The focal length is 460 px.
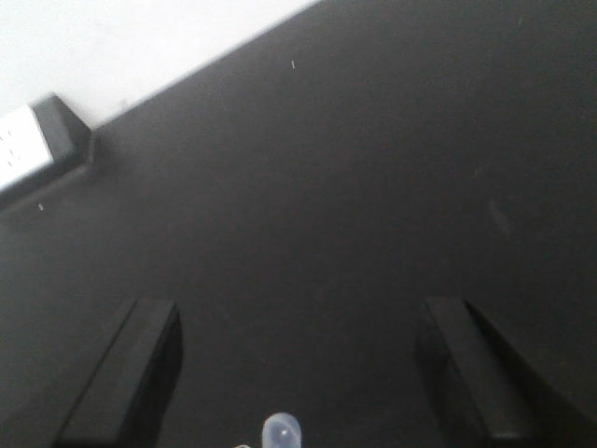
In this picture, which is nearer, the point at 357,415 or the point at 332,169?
the point at 357,415

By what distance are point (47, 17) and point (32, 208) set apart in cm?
23.5

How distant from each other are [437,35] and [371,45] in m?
0.07

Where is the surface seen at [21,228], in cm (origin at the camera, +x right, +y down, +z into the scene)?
(-32.9, 2.3, 55.5)

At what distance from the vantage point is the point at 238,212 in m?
0.41

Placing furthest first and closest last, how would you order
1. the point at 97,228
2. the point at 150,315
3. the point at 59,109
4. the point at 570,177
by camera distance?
1. the point at 59,109
2. the point at 97,228
3. the point at 570,177
4. the point at 150,315

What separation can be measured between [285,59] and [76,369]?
524mm

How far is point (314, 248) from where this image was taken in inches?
13.73

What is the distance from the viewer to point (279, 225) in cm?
38.1

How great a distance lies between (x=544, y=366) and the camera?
0.08 m

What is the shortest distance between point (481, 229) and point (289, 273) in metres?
0.14

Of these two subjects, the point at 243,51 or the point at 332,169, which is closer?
the point at 332,169

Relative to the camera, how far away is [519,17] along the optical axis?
432 millimetres

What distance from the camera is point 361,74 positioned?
477 mm

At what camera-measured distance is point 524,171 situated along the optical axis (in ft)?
1.05

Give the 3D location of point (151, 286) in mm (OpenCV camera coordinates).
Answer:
(-125, 66, 396)

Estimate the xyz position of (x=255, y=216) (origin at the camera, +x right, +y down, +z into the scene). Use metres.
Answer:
(-0.037, 0.007, 0.400)

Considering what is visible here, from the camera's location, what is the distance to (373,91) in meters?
0.45

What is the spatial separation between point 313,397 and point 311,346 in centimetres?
3.2

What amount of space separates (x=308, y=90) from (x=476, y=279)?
292 mm

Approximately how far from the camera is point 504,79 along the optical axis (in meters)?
0.39

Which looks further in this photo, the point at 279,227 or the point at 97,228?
the point at 97,228

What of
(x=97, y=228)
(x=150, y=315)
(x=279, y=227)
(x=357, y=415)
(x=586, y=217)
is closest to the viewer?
(x=150, y=315)
